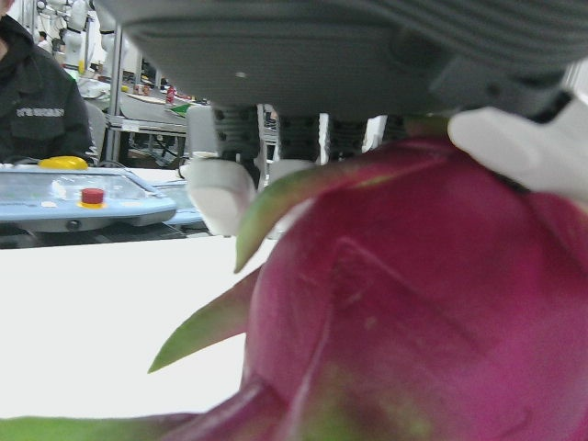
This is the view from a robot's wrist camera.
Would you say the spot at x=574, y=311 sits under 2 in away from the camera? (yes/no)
No.
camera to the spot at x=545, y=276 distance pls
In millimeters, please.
79 mm.
